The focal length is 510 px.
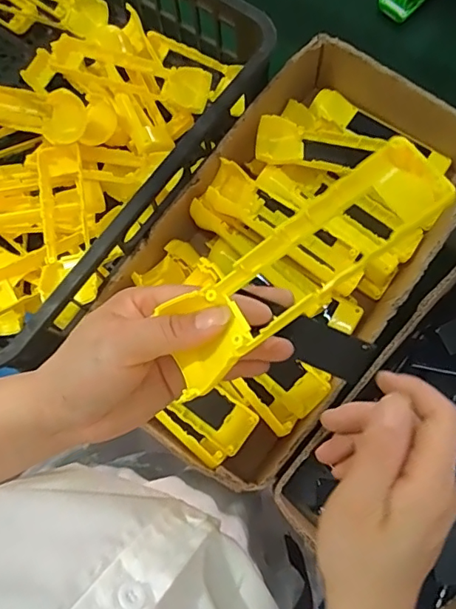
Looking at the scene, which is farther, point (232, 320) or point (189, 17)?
point (189, 17)

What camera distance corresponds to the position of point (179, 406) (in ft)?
1.539

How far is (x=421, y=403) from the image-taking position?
0.262m

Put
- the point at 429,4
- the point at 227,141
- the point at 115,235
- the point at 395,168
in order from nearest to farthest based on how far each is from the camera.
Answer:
the point at 395,168 < the point at 115,235 < the point at 227,141 < the point at 429,4

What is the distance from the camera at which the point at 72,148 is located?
0.514 m

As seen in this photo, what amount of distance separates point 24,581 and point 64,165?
0.413 metres

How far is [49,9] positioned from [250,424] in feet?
1.842

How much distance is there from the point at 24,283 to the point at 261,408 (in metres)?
0.269

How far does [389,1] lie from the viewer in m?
0.638

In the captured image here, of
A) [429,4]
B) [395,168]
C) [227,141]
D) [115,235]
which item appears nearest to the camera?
[395,168]

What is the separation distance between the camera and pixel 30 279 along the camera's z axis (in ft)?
1.716

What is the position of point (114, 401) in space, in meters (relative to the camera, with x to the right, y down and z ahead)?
(-0.059, 0.050, 0.274)

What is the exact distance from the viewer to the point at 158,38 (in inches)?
23.69

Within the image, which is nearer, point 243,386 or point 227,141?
point 243,386

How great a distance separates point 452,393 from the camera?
49.6 centimetres

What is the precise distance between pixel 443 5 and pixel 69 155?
0.550 meters

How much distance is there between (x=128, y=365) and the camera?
25.9 cm

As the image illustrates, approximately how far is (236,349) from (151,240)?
0.270 meters

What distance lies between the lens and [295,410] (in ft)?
1.575

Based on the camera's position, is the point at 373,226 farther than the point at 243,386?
Yes

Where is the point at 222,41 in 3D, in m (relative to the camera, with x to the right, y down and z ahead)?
(-0.005, -0.281, 0.537)

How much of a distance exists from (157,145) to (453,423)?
0.403 meters

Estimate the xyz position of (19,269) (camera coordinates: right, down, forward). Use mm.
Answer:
(-202, -34, 503)
